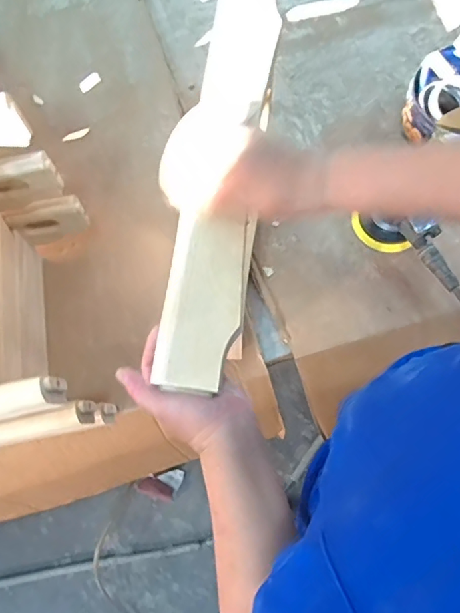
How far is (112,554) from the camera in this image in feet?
4.251

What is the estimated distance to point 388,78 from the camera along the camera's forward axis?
35.66 inches

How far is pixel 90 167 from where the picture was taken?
35.09 inches

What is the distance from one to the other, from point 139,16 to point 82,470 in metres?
0.870

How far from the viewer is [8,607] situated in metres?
1.318

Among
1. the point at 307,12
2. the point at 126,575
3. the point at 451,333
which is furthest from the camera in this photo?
the point at 126,575

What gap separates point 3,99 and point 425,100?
61.6 centimetres

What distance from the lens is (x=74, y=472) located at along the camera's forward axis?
79.8cm

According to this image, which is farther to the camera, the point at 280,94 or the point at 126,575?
the point at 126,575

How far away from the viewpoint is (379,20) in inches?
37.61

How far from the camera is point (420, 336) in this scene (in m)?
0.745

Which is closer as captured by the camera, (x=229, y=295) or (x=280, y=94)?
(x=229, y=295)

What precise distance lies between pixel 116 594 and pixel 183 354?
1.121 meters

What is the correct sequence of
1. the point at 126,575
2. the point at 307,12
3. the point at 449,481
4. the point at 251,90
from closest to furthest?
the point at 449,481 → the point at 251,90 → the point at 307,12 → the point at 126,575

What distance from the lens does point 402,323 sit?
751 mm

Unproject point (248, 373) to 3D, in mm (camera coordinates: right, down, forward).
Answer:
(29, 104, 747)

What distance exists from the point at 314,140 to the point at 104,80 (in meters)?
0.418

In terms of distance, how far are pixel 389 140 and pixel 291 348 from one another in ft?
1.352

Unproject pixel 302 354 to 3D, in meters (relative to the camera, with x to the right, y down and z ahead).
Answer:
(0.110, 0.073, 0.735)

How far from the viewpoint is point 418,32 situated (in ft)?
3.046

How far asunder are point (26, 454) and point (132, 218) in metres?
0.408

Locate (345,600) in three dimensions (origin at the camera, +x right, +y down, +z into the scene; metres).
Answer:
(0.050, 0.127, 0.206)

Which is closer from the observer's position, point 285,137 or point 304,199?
point 304,199
